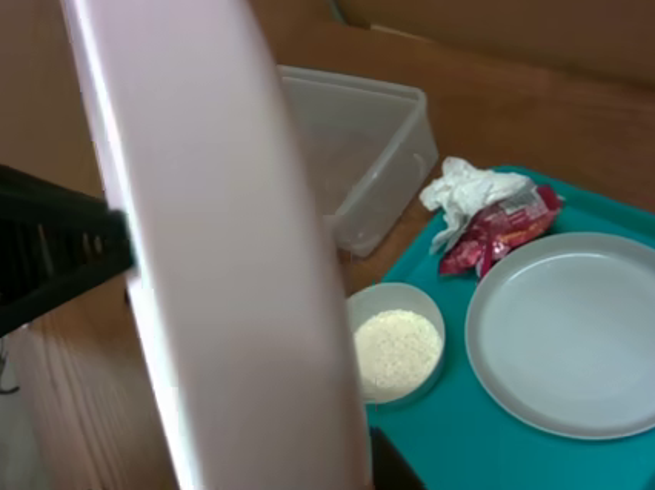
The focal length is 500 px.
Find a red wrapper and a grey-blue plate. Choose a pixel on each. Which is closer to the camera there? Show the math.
Red wrapper: pixel (497, 226), depth ≈ 47.2 cm
Grey-blue plate: pixel (591, 335), depth ≈ 42.5 cm
Depths: 42.5 < 47.2
Closer to the camera: grey-blue plate
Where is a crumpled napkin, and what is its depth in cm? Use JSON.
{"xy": [472, 188], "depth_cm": 49.1}
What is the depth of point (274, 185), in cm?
6.2
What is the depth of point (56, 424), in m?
0.687
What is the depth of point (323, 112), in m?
0.710
